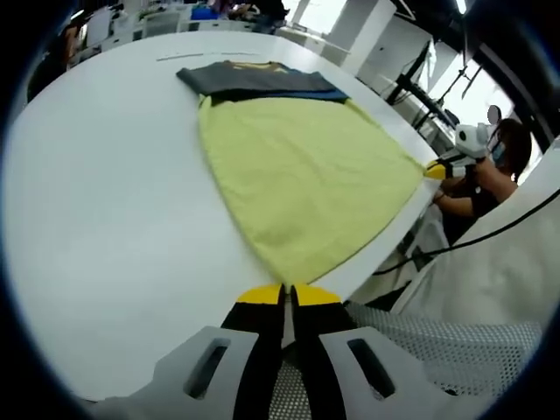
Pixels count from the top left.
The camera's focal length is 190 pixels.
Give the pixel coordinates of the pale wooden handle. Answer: I can't spot any pale wooden handle.
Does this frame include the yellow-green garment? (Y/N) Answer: Y
